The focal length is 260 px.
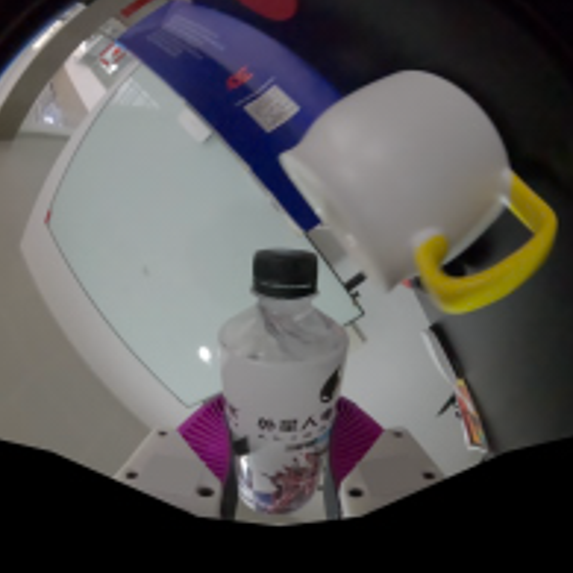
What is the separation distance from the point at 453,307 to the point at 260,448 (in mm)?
98

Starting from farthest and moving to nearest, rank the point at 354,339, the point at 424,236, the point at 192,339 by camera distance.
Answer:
1. the point at 354,339
2. the point at 192,339
3. the point at 424,236

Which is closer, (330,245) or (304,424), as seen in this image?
(304,424)

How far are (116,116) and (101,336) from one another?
1354 millimetres

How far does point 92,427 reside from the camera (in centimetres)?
119.8

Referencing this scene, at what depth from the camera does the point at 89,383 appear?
1.378 meters

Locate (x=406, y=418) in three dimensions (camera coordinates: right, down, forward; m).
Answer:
(0.839, 0.903, 1.457)

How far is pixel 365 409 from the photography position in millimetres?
1428

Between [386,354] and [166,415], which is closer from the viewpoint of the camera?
[386,354]

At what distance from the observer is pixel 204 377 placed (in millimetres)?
951

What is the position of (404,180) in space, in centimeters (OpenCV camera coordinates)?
(3.9, -3.5, 7.4)

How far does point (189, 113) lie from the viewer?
0.578 m

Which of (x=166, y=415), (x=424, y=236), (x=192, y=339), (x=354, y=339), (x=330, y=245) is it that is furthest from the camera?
(x=166, y=415)

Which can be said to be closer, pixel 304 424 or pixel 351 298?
pixel 304 424

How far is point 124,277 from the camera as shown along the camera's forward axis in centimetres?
83.8

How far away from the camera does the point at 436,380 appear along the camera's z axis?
1367mm

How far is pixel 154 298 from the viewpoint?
850 millimetres

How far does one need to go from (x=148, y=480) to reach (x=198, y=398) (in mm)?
1090

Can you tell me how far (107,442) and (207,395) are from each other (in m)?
1.184

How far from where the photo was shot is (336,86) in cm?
16.4

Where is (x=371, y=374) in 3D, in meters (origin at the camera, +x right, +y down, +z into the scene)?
(0.490, 0.500, 1.355)

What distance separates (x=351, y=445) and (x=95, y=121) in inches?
47.61

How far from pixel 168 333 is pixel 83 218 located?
0.613 metres
